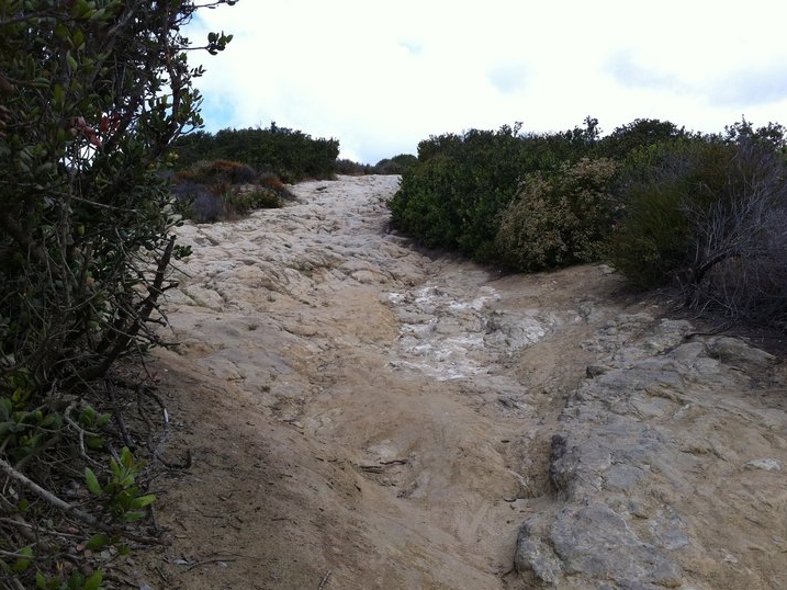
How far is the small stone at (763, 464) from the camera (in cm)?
423.0
